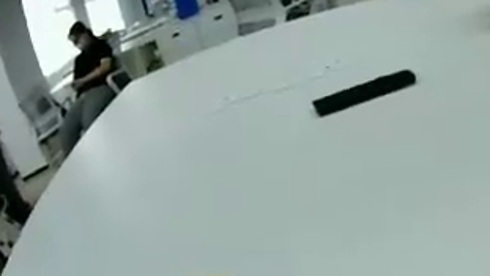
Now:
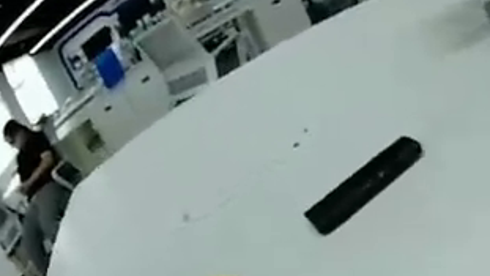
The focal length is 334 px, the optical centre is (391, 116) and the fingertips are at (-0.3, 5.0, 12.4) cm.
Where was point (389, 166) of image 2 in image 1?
[387, 84]
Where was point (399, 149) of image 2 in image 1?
[400, 76]
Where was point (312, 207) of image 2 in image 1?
[320, 98]
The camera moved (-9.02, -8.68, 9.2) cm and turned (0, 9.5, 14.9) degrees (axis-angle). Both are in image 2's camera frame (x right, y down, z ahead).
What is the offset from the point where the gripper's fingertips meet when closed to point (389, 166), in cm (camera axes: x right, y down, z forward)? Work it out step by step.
Same point in image 1: (387, 84)
Lens distortion: small
Corrected for the turn = (387, 84) rotated by (0, -9.5, -14.9) degrees = (323, 93)
Shift in y = 93 - 166 = -73 px
Pixels from centre = 93 - 116 = -23 px
Depth = (focal length · move down - pixels from centre · move ahead) / shift = (334 · (-8.68) - (-23) · 9.2) / (-73) = (-2899.12 - (-211.6)) / (-73) = -2687.52 / (-73) = 36.8 cm
Right of the camera = (x - centre x) · depth / focal length = (389 - 391) · 36.8 / 334 = -0.2 cm
Down from the camera = (y - centre y) · depth / focal length = (166 - 116) · 36.8 / 334 = 5.5 cm
From the fingertips = (right, down, depth) - fingertips = (-0.2, 5.5, 36.8) - (-0.3, 5.0, 12.4) = (0.1, 0.5, 24.4) cm
Would closing now pinch that exact spot? no
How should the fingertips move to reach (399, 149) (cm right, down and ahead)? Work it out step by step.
Same point in image 1: (400, 76)
Lens distortion: small
Corrected for the turn = (400, 76) rotated by (0, -9.5, -14.9) degrees = (334, 82)
Shift in y = 82 - 149 = -67 px
Pixels from centre = 82 - 116 = -34 px
Depth = (focal length · move down - pixels from centre · move ahead) / shift = (334 · (-8.68) - (-34) · 9.2) / (-67) = (-2899.12 - (-312.8)) / (-67) = -2586.32 / (-67) = 38.6 cm
Right of the camera = (x - centre x) · depth / focal length = (399 - 391) · 38.6 / 334 = 0.9 cm
Down from the camera = (y - centre y) · depth / focal length = (149 - 116) · 38.6 / 334 = 3.8 cm
From the fingertips = (right, down, depth) - fingertips = (0.9, 3.8, 38.6) - (-0.3, 5.0, 12.4) = (1.2, -1.2, 26.2) cm
Would closing now pinch that exact spot? no
